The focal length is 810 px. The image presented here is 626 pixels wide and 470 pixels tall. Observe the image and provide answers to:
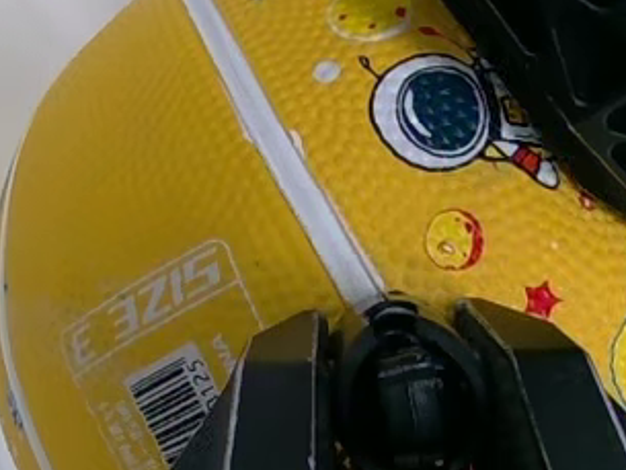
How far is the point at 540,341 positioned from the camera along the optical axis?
0.083m

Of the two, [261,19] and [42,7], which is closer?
[261,19]

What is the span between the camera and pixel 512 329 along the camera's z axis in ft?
0.290

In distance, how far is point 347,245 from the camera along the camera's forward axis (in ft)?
0.347

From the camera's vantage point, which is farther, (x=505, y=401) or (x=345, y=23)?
(x=345, y=23)

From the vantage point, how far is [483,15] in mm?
102

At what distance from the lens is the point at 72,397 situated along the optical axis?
0.115 m

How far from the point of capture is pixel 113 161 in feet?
0.390

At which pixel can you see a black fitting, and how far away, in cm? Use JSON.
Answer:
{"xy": [413, 413], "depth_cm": 8.4}

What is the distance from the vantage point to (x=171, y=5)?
130 millimetres

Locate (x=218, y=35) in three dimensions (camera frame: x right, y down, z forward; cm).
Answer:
(-1.4, -3.0, 12.2)

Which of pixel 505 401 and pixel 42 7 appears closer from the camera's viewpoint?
pixel 505 401

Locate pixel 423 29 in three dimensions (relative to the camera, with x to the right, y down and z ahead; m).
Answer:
(0.016, -0.030, 0.118)

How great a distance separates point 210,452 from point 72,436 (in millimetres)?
54

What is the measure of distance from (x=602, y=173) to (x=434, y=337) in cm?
3.8

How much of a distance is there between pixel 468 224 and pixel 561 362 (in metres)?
0.034

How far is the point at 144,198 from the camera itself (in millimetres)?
114

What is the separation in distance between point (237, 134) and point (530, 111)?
40 millimetres
